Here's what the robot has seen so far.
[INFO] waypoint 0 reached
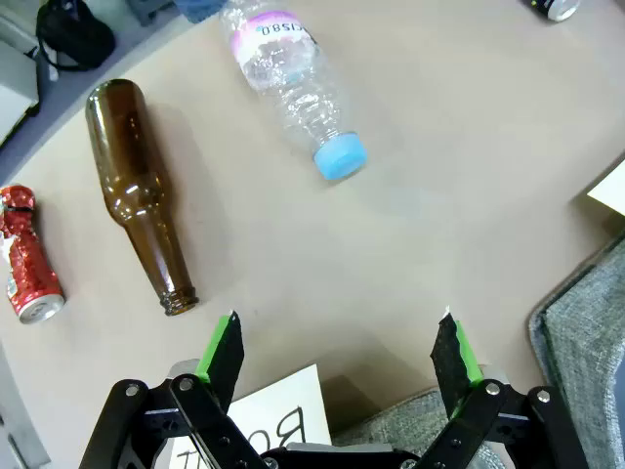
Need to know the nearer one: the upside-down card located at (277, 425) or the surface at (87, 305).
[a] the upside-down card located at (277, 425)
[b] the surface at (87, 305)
a
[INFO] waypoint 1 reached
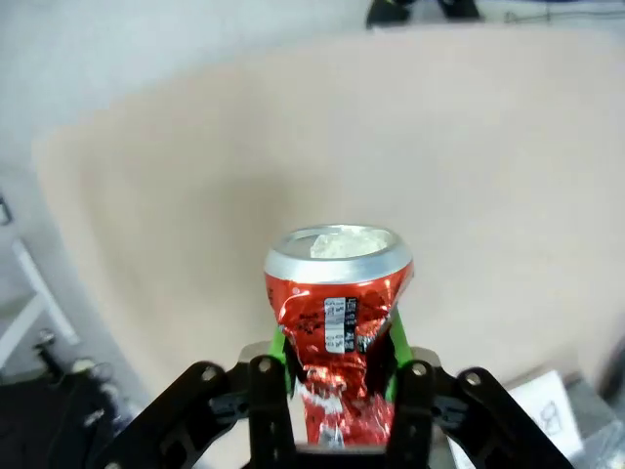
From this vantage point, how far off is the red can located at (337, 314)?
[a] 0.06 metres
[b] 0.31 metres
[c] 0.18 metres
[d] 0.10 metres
d
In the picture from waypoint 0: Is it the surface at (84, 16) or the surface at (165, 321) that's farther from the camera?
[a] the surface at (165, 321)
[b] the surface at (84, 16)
b
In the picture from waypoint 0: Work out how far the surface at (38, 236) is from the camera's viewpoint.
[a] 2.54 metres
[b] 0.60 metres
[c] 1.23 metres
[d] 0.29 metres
d
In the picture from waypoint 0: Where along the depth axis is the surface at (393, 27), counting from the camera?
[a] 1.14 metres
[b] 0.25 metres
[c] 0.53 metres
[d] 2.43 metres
b
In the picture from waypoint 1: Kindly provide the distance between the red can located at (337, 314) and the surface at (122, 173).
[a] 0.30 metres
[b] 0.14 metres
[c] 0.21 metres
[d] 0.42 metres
b
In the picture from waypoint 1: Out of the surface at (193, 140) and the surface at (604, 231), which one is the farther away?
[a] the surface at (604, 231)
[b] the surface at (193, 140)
a
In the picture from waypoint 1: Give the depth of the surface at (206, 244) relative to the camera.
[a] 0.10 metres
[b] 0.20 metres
b
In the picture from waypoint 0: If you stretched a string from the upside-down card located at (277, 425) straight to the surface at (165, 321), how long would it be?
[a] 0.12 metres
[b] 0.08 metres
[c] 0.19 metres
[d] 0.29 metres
a
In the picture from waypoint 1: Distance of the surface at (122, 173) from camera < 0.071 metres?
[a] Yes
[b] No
b
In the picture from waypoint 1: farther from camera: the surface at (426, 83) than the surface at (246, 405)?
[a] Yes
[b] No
a
